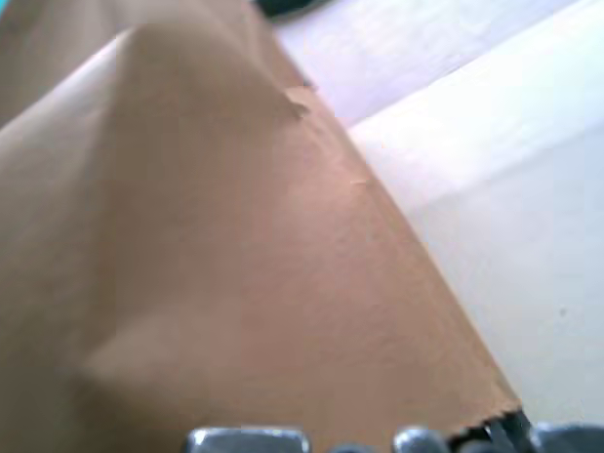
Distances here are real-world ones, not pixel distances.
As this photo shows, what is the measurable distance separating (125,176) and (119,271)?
0.039 metres

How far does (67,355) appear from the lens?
0.137m

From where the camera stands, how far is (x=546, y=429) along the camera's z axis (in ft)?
0.210

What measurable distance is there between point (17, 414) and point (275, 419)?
0.306ft

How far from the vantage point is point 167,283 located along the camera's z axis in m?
0.151

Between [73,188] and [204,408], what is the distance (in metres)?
0.100

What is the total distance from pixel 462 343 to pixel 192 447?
0.417 feet

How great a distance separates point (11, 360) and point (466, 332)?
0.177 metres

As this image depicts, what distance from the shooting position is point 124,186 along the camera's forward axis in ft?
0.510

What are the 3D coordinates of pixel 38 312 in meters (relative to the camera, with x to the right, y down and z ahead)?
(-0.101, 0.033, 0.145)

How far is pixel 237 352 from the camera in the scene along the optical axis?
0.144 metres

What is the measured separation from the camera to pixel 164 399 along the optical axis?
5.23 inches

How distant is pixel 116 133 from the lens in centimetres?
15.8

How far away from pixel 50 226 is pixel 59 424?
7.4cm

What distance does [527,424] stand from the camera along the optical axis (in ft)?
0.447

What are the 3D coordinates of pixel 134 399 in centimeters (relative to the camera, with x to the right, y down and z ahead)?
(-5.8, 6.0, 13.2)

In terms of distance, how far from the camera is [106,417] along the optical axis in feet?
0.428

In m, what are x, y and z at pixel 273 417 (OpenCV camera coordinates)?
(-0.010, 0.067, 0.135)
